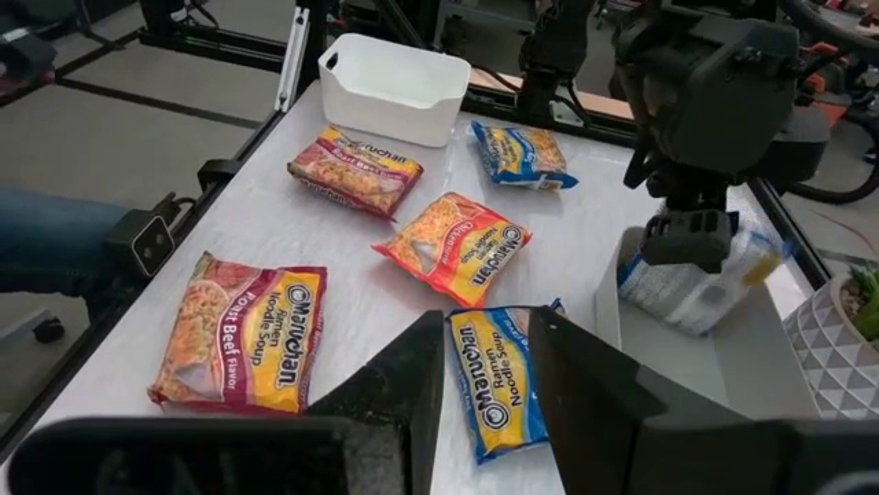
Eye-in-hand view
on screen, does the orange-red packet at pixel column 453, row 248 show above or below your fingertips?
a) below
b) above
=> b
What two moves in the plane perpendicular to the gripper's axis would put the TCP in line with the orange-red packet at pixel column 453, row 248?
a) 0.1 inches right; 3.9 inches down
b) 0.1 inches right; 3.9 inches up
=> a
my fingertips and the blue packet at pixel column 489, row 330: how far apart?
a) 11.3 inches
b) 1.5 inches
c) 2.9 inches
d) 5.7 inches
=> a
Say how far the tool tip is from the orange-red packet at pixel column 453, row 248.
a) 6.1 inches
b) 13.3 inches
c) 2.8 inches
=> b
